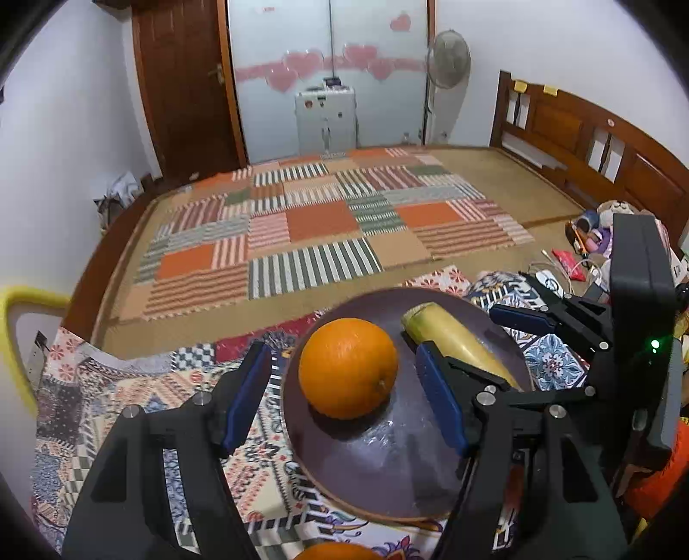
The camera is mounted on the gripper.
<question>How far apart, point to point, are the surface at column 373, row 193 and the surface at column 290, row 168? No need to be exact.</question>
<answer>Approx. 41 centimetres.</answer>
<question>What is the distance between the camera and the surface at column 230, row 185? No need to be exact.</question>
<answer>Approx. 94 centimetres.</answer>
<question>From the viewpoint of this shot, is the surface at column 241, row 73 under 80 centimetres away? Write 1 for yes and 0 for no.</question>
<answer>0</answer>
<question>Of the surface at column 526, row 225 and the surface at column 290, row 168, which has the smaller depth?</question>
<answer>The surface at column 526, row 225.</answer>
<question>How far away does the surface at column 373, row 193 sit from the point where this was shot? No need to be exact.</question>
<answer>Approx. 81 centimetres.</answer>
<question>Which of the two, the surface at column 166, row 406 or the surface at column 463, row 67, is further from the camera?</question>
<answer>The surface at column 463, row 67.</answer>
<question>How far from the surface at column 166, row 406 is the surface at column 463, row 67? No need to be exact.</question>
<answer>Approx. 197 centimetres.</answer>
